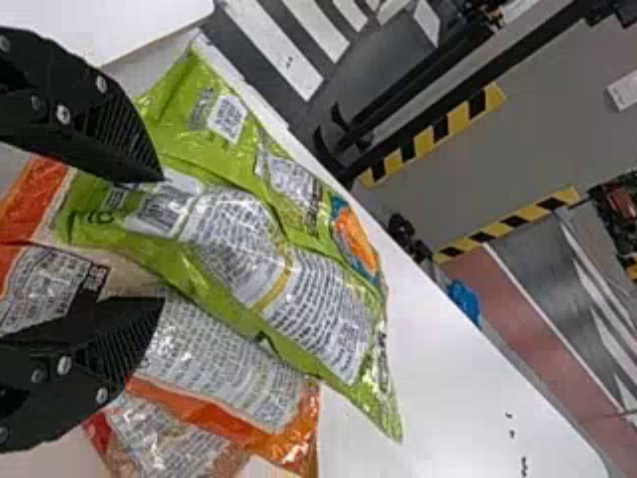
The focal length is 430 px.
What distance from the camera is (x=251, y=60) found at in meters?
2.06

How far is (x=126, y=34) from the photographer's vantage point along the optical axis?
382 millimetres

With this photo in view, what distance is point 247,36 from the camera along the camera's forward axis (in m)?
2.15

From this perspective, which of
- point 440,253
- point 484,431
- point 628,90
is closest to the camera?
point 484,431

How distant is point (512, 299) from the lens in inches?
132.11

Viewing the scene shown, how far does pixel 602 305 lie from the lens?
19.602 ft

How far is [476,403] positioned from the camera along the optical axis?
64.3 centimetres

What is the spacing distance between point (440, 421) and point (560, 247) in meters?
5.92

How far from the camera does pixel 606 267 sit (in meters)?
7.96

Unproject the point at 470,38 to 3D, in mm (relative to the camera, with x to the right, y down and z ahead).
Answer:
(641, -848, 1846)

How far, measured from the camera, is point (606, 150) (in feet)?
6.37

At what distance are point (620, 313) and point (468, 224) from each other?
5.98 m

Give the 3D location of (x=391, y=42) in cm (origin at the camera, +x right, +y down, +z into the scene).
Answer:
(70.8, -193.1, 426.4)

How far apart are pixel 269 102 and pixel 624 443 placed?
4048 mm

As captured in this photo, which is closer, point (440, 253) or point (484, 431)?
point (484, 431)

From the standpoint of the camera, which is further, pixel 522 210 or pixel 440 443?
pixel 522 210

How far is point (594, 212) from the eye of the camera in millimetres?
8539

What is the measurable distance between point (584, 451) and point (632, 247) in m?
9.32

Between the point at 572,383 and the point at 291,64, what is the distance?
3191mm

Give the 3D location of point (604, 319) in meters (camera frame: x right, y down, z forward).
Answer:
(3.660, 1.037, 5.685)

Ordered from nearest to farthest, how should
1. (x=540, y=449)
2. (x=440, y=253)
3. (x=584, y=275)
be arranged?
1. (x=540, y=449)
2. (x=440, y=253)
3. (x=584, y=275)

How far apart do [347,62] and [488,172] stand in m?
1.46

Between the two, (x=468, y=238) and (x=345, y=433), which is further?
(x=468, y=238)
